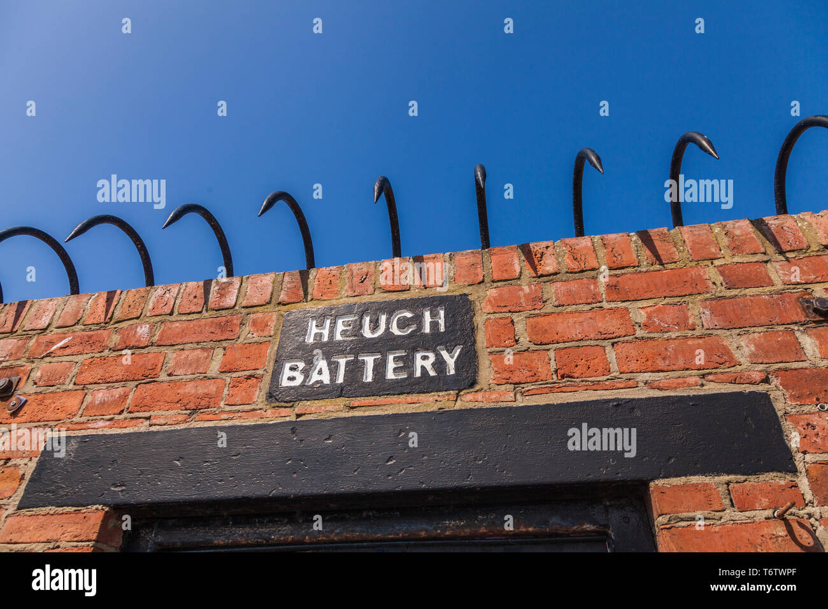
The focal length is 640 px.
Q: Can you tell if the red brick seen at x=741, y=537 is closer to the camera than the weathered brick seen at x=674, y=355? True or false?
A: True.
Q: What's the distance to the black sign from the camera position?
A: 1.32 m.
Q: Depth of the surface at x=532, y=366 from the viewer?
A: 1.23 m.
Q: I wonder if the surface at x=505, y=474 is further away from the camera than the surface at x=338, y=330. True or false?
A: False.
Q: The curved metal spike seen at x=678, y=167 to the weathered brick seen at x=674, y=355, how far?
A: 0.40 m.
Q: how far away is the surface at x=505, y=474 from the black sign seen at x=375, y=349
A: 0.37 m.
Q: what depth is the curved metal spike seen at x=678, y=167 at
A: 1.32 m.
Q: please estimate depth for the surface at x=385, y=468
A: 1.15 m.
